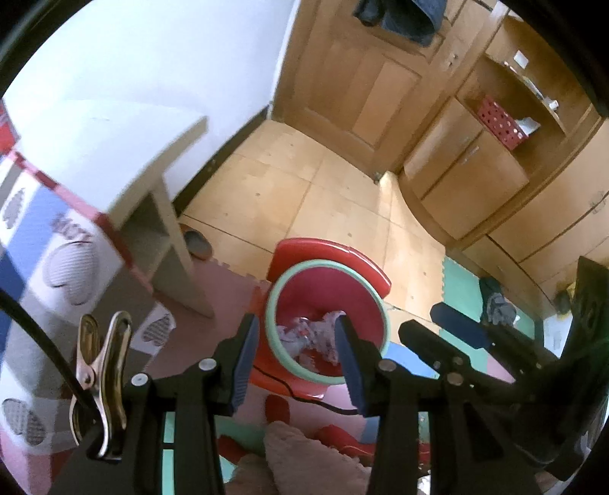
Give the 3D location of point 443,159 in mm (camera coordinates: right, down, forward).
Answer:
(761, -517, 956)

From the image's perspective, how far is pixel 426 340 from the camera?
9.8cm

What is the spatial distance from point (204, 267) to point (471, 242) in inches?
54.58

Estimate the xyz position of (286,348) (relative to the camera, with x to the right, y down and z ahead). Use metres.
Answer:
(-0.025, 0.218, 0.544)

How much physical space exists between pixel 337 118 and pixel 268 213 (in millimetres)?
714

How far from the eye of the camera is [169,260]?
1.247 ft

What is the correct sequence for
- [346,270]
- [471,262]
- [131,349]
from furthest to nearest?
[471,262], [346,270], [131,349]

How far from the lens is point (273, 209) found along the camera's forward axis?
1.056 metres

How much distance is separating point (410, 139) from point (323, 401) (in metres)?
1.311

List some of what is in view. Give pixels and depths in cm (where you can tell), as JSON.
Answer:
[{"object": "patterned bed cover", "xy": [57, 243]}, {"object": "red plastic seat", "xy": [335, 253], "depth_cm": 46.7}, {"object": "black cord", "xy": [342, 411]}, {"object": "cream side table", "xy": [160, 160], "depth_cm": 16.2}]

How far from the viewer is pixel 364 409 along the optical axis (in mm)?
65

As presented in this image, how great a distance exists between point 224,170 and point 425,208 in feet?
3.727

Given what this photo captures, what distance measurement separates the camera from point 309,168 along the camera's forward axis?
123.5 cm

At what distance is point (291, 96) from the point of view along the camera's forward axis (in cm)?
119.6

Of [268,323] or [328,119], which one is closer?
[268,323]

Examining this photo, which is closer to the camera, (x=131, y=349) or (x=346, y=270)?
(x=131, y=349)

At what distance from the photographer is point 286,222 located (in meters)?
1.040

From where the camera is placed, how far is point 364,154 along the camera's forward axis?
4.091ft
